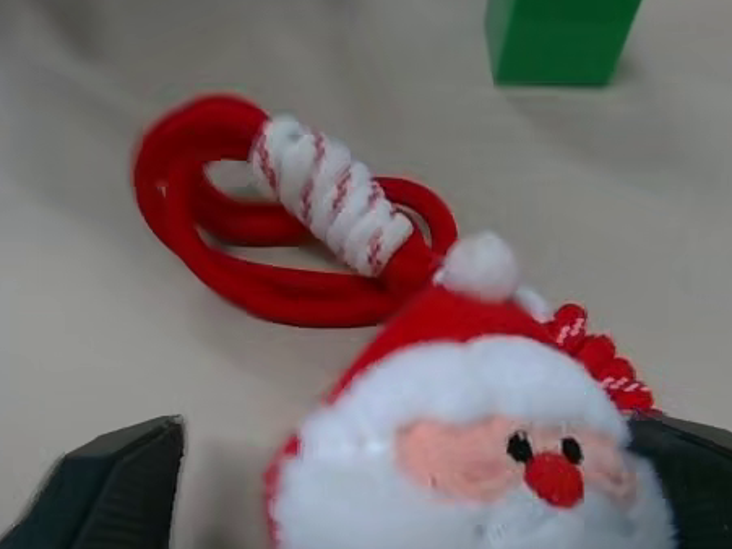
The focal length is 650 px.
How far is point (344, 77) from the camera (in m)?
0.166
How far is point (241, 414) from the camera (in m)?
0.114
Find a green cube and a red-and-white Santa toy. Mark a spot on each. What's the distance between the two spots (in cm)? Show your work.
Green cube: at (562, 28), depth ≈ 15.3 cm
Red-and-white Santa toy: at (481, 515), depth ≈ 7.7 cm
Difference in the image plane ≈ 10.5 cm
Depth difference = 15.3 - 7.7 = 7.6 cm
Total distance = √(difference in the image plane² + depth difference²) = √(10.5² + 7.6²) = 13.0 cm
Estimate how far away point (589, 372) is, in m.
0.096
